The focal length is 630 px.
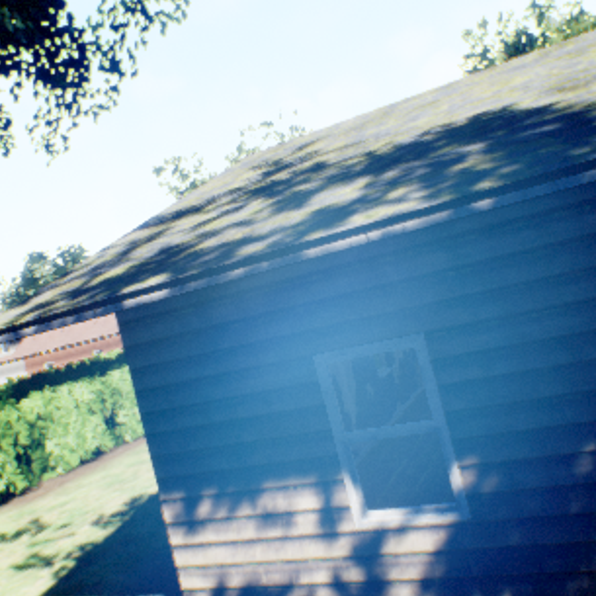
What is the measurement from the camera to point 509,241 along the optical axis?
493 centimetres

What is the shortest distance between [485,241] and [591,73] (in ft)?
7.71

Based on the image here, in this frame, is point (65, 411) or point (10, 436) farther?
point (65, 411)

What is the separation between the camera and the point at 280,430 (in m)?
5.94

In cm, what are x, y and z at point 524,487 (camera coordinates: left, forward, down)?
(-183, 512, 152)

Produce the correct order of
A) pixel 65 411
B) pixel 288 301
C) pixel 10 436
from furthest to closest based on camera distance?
pixel 65 411 → pixel 10 436 → pixel 288 301

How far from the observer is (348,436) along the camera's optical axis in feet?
18.6

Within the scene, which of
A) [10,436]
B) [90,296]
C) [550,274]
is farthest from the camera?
[10,436]

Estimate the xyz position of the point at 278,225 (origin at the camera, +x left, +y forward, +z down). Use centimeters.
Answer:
(16, 495, -58)

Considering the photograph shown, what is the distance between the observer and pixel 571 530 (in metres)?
5.01

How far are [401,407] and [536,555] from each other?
873 cm

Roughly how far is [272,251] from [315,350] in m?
1.67

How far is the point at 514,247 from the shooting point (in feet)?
16.2

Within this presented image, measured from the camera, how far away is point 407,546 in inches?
220

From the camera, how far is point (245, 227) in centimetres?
539

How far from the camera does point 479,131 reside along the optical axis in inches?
211

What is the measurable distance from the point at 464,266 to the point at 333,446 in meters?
2.02

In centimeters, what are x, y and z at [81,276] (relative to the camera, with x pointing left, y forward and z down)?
(218, 628, -23)

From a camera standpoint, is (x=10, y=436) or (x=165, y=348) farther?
(x=10, y=436)

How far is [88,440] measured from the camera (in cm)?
1756

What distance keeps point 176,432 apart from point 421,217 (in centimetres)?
369

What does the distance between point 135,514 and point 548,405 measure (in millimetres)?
8950
